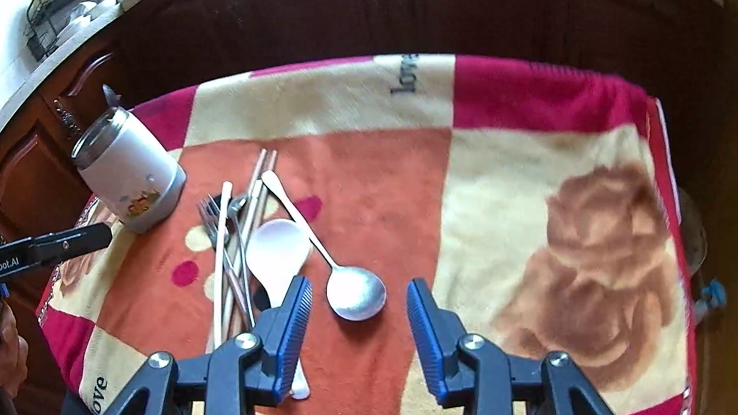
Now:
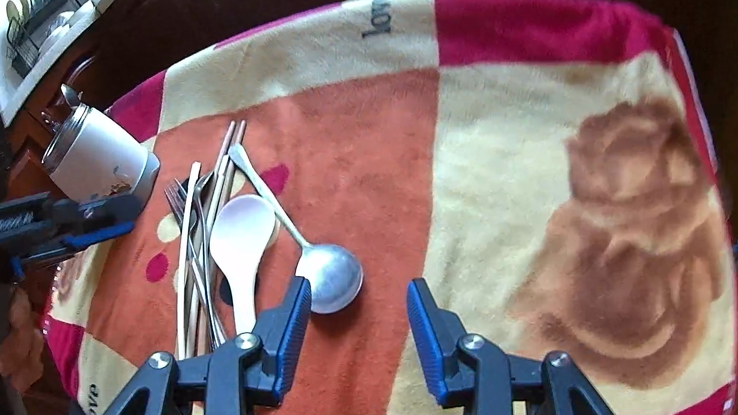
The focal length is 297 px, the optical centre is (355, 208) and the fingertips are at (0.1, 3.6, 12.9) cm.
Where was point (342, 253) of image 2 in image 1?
[367, 275]
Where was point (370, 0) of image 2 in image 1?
[399, 58]
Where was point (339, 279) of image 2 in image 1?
[365, 295]
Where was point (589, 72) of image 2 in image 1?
[575, 140]
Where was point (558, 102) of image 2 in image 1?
[546, 165]
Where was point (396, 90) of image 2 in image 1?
[415, 143]
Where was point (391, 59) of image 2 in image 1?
[413, 116]
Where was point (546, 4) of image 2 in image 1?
[548, 79]
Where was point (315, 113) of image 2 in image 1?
[344, 154]
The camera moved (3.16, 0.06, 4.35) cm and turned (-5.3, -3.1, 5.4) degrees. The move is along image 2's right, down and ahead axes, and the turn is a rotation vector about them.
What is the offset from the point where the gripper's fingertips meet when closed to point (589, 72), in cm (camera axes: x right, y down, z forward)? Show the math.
Match in image 1: (575, 140)
Lens distortion: too large to triangulate
Depth ~ 15.9 cm
Right of the camera ~ 18.4 cm
Down from the camera ~ -10.7 cm
From the fingertips = (right, down, depth) - fingertips = (18.4, -10.7, 15.9) - (0.1, 3.6, 12.9) = (18.3, -14.3, 3.0) cm
Would closing now pinch that exact spot? no
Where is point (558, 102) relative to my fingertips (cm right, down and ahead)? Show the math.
Match in image 1: (546, 165)
Lens distortion: too large to triangulate
Depth ~ 16.9 cm
Right of the camera ~ 14.8 cm
Down from the camera ~ -7.7 cm
From the fingertips = (right, down, depth) - fingertips = (14.8, -7.7, 16.9) - (0.1, 3.6, 12.9) = (14.7, -11.3, 4.0) cm
Would closing now pinch that exact spot? no
